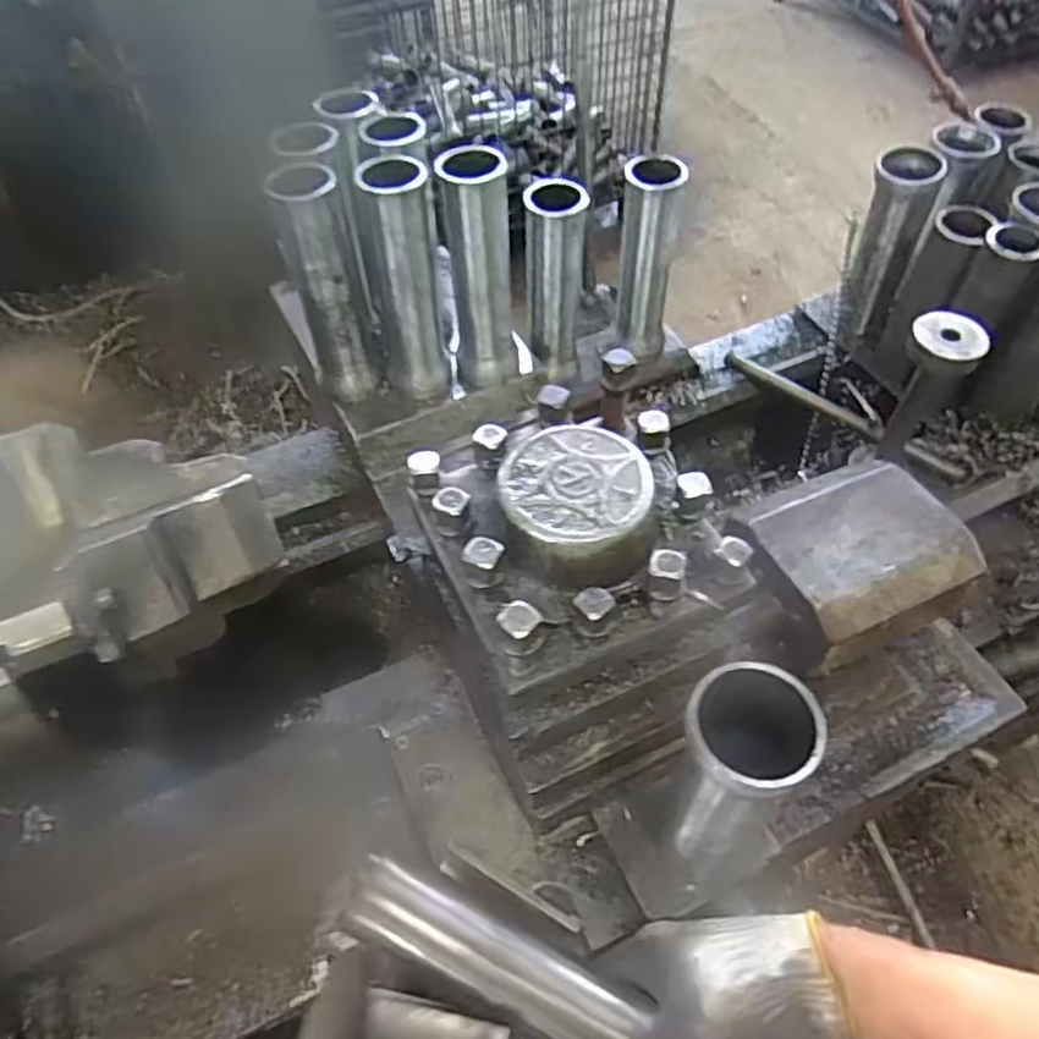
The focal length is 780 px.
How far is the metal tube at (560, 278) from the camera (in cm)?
70.6
